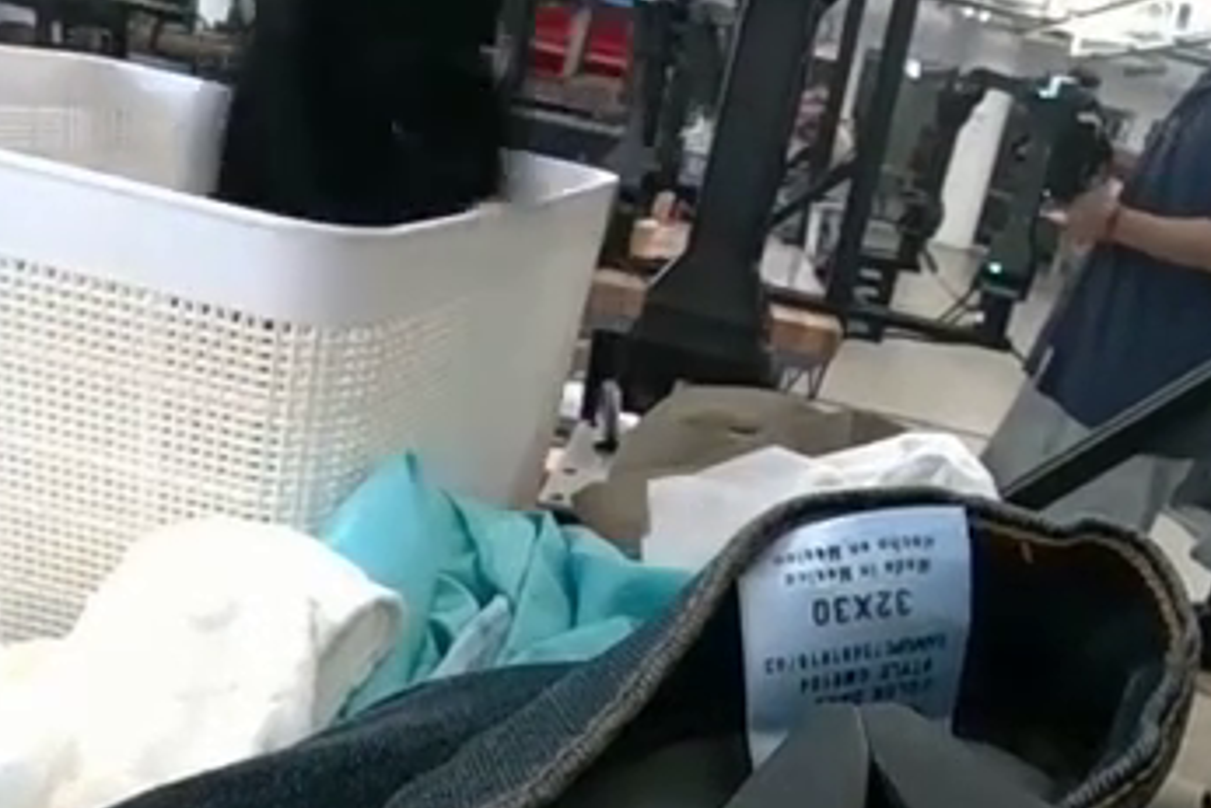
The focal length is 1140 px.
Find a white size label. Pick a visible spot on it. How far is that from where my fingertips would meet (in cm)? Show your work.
Where the fingertips would meet: pixel (873, 759), depth ~ 11.0 cm
White size label: pixel (859, 624), depth ~ 15.0 cm
Forward = object depth - fingertip depth = 15.0 - 11.0 = 4.0 cm
Right of the fingertips ~ 0.2 cm
Down from the fingertips ~ -1.1 cm
Distance = sqrt(forward**2 + right**2 + down**2) = sqrt(4.0**2 + 0.2**2 + (-1.1)**2) = 4.2 cm
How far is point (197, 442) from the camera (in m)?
0.274
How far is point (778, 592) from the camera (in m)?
0.150
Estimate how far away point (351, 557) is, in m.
0.273
